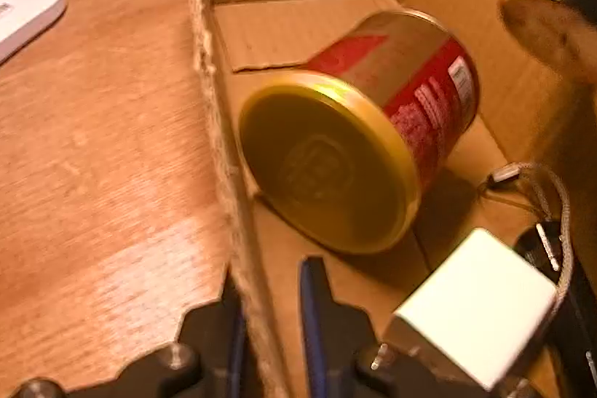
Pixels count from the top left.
How long is the gold can in actual size? A rough figure will do. Tell me briefly. The estimate for the length of the gold can is 79 mm.
From the camera, how far is the white charger block located at (x=485, y=303)? A rough figure will do. Tell me briefly. Looking through the camera, the white charger block located at (x=485, y=303) is about 106 mm away.
From where this photo was taken, how far away is the gold can? A rough figure will do. Tell me briefly. The gold can appears at a camera distance of 105 mm.
